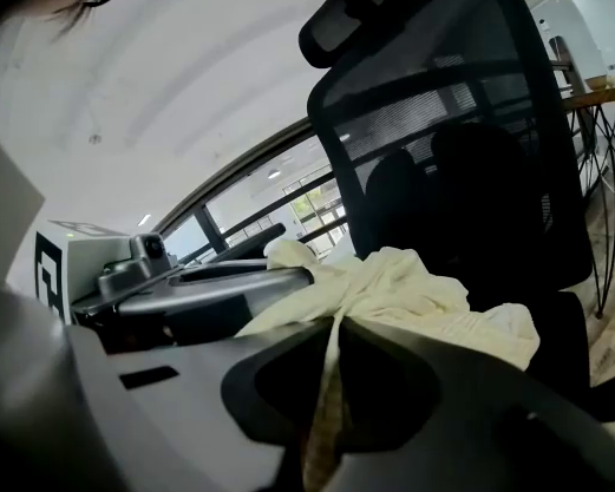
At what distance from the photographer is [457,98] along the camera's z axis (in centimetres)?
15.0

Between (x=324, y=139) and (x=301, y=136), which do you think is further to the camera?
(x=301, y=136)

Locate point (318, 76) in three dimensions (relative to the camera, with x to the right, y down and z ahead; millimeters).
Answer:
(78, -4011, 3175)

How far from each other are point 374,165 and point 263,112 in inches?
193.78

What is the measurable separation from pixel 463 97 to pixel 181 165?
18.966 ft

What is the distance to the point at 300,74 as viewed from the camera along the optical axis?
9.935ft

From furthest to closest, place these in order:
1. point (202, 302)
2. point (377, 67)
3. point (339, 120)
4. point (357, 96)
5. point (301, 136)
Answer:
point (301, 136), point (339, 120), point (357, 96), point (377, 67), point (202, 302)

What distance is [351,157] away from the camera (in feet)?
1.25

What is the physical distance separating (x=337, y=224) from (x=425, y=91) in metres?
0.54

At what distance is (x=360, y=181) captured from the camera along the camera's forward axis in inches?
14.88

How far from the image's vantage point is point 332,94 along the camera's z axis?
346 millimetres

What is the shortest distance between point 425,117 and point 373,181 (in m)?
0.16

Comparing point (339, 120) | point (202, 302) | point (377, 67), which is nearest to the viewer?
point (202, 302)

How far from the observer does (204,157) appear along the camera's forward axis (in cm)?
438.2

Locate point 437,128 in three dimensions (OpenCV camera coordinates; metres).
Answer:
(0.198, -0.186, 0.196)

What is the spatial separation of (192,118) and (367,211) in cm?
455.7

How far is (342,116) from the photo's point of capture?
1.151ft

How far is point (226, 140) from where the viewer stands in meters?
4.21

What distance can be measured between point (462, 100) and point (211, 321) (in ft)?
1.19

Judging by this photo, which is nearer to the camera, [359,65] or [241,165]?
[359,65]

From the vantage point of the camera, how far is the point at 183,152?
3815mm

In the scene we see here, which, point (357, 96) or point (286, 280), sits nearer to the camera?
point (286, 280)

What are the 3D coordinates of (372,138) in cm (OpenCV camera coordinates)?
(13.0, -22.5, 31.4)
